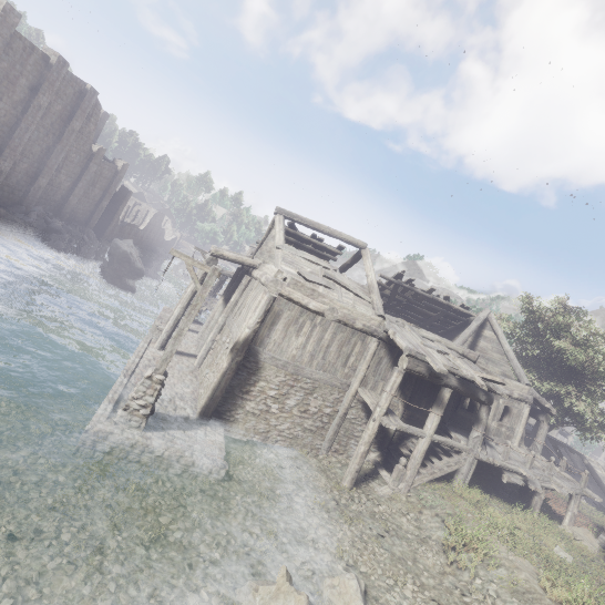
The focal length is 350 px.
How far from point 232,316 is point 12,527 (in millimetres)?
10677

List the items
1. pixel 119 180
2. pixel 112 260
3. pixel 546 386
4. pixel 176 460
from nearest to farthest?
pixel 176 460, pixel 546 386, pixel 112 260, pixel 119 180

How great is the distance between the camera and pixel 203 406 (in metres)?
12.9

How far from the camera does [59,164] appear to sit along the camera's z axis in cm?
3412

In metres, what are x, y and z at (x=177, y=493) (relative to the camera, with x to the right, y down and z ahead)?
(-3.19, 4.93, 9.70)

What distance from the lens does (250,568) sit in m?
8.09

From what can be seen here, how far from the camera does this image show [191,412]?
1313cm

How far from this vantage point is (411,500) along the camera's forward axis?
12961 mm

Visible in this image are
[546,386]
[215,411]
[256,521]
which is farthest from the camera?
[546,386]

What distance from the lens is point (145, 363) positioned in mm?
15032

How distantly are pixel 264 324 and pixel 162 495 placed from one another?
604 cm

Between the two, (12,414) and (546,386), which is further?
(546,386)

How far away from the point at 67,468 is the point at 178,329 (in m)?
4.09

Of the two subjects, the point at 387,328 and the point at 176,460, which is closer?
the point at 176,460

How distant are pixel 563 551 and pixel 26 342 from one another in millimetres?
21135

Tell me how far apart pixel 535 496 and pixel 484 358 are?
23.3 feet

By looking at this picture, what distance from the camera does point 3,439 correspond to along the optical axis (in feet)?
29.9

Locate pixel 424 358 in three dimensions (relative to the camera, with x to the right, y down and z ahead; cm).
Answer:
(440, 198, 1254)

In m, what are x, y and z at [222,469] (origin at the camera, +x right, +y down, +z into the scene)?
(-2.33, 4.89, 10.92)

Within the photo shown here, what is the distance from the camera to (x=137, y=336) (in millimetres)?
21472

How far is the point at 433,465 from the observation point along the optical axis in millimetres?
13818

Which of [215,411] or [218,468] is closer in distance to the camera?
[218,468]

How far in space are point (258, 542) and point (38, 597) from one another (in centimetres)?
423
